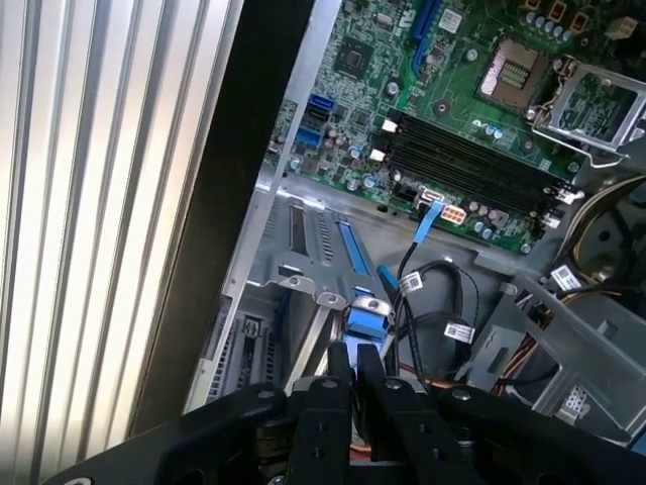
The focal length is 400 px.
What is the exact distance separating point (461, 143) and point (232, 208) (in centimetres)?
21.0

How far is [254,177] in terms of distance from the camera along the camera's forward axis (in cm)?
13.4

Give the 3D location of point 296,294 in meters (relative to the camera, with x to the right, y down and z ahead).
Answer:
(-0.022, 0.037, 0.312)

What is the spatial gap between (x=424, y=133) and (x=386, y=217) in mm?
72

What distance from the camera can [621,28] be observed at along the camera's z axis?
0.267 m

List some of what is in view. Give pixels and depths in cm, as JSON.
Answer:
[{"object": "disk", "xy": [368, 315], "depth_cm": 17.9}, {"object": "motherboard", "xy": [474, 132], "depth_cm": 29.3}, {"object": "blue lead", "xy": [432, 208], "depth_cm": 29.0}]

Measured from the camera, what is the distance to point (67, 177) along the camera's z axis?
0.301 meters

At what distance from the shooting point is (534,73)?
0.912 ft

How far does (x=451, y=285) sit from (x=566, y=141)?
14.4 cm

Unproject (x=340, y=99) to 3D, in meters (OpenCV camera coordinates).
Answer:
(0.012, -0.103, 0.277)

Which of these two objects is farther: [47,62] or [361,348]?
[47,62]

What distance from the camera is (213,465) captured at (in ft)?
0.318

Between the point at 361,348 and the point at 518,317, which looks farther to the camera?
the point at 518,317

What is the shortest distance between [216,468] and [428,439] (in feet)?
0.172

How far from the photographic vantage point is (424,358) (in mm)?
385

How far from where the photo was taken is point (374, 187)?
30.2 centimetres

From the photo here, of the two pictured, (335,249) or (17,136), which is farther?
(17,136)

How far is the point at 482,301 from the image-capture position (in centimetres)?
36.3
